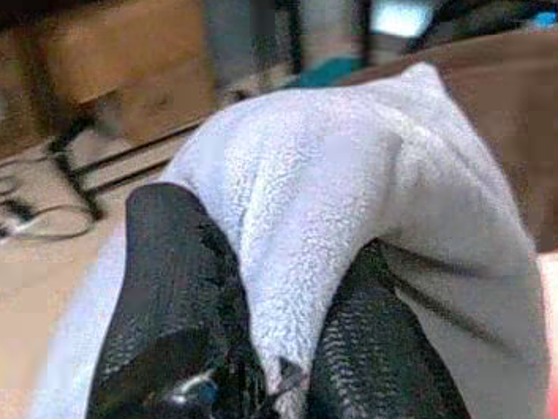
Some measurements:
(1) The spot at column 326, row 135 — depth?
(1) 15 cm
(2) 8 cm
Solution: 2
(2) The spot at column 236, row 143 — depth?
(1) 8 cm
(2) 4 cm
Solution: 1
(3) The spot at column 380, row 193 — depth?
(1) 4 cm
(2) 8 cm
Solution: 2
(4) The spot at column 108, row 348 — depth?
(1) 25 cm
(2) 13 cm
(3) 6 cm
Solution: 3
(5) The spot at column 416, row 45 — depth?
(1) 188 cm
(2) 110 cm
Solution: 2
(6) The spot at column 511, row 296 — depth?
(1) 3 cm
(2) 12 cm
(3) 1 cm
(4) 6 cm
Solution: 2
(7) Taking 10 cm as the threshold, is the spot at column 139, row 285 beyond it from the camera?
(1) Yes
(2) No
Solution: 2
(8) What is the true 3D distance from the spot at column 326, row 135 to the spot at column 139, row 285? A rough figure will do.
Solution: 3 cm.
